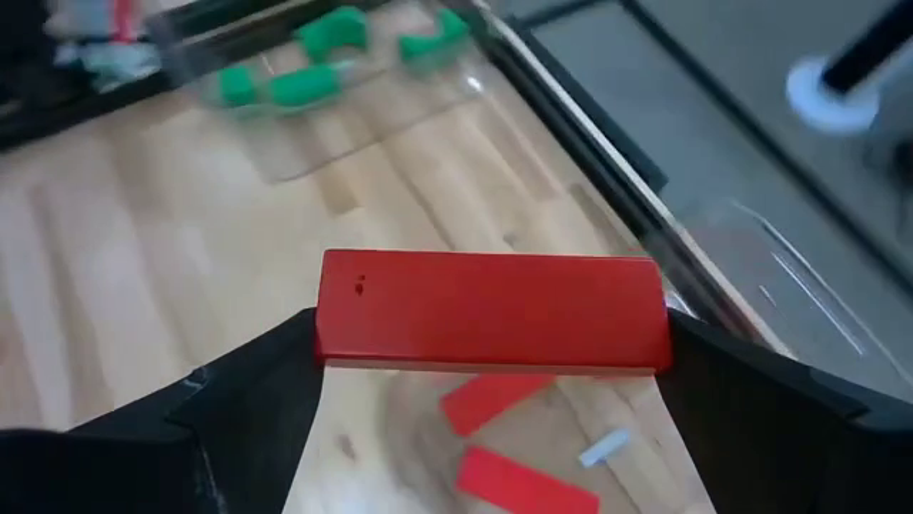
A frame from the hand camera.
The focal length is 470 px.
Measured end to end, the red block @ (420, 309) is approximately 0.07 m.
From where the picture was taken, the green block @ (337, 30) is about 0.44 m away.
